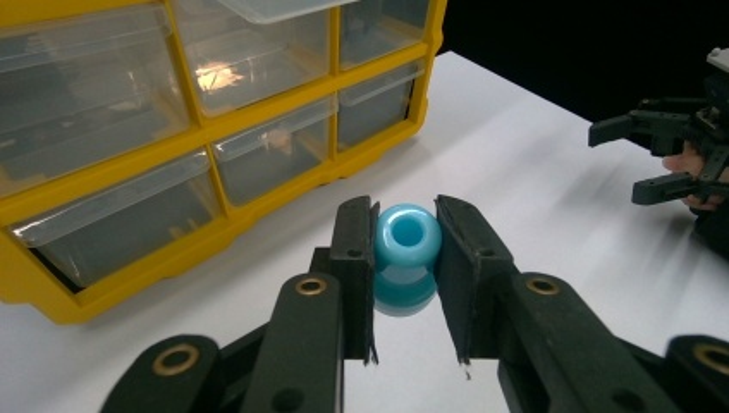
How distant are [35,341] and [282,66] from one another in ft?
0.865

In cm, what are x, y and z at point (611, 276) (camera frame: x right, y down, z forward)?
(23.3, 6.6, 34.7)

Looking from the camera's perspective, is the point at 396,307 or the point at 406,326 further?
the point at 406,326

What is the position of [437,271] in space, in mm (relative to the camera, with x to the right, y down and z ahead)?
(19, 17, 96)

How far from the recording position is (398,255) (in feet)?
0.298

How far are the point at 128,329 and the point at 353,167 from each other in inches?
9.62

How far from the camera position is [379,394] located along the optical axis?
0.850 feet

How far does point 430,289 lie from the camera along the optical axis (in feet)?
0.314

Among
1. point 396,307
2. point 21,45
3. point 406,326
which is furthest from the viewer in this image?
point 406,326

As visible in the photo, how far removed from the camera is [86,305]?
10.13 inches

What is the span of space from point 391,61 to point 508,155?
202 millimetres

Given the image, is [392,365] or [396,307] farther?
[392,365]

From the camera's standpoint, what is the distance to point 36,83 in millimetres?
177

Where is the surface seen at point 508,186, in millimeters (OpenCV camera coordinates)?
(164, -21, 419)

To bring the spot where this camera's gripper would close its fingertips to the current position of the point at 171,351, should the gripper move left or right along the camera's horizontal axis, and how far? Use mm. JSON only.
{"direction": "left", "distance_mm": 41}

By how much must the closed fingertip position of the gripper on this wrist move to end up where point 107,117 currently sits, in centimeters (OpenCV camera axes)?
(-15.5, -5.6, 9.6)

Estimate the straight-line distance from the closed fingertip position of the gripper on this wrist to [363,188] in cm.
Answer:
28.6

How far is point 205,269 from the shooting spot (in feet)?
1.028

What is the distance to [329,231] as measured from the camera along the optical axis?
352 mm

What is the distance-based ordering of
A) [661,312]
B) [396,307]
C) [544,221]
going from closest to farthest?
[396,307], [661,312], [544,221]

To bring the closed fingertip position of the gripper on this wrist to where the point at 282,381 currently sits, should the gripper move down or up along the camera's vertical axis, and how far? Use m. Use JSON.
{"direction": "down", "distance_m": 0.017}

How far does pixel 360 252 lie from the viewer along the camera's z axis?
79 mm

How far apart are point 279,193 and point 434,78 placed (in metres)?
0.347

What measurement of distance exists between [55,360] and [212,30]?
247 millimetres

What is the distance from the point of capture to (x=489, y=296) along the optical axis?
0.076 m

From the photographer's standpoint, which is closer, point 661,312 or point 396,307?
point 396,307

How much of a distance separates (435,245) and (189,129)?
0.700 feet
